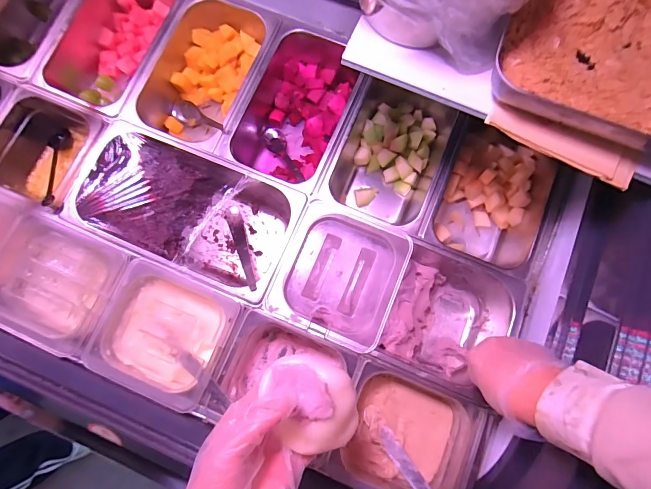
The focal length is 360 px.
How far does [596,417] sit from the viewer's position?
27.7cm

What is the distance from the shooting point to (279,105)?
24.86 inches

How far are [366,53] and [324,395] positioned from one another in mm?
347

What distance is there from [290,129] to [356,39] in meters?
0.276

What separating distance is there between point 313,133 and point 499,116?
0.316 metres

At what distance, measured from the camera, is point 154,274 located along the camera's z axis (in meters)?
0.515

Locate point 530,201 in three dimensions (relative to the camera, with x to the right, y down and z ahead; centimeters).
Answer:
(31.6, -6.6, 55.8)

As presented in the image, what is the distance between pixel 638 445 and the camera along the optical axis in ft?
0.828

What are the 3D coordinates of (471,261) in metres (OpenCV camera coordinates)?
(0.202, 0.024, 0.503)

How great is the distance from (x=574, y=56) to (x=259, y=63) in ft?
1.367

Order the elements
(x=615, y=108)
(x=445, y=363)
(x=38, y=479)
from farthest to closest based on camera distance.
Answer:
(x=38, y=479), (x=445, y=363), (x=615, y=108)

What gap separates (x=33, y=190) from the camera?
0.635 metres

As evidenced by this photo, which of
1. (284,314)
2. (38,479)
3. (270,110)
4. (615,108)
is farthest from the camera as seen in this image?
(38,479)

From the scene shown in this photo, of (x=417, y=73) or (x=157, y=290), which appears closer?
(x=417, y=73)

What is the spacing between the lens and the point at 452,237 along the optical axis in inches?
23.49

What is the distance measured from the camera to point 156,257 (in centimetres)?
51.5

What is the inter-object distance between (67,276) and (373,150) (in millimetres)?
510

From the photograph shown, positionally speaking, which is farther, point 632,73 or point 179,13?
point 179,13

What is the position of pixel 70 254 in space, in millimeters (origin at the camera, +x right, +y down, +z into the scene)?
(-370, 15, 527)

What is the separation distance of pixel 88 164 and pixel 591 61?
2.140 ft

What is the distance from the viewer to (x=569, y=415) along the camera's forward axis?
0.295 meters

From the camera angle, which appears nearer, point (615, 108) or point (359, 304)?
point (615, 108)

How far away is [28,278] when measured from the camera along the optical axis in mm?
525
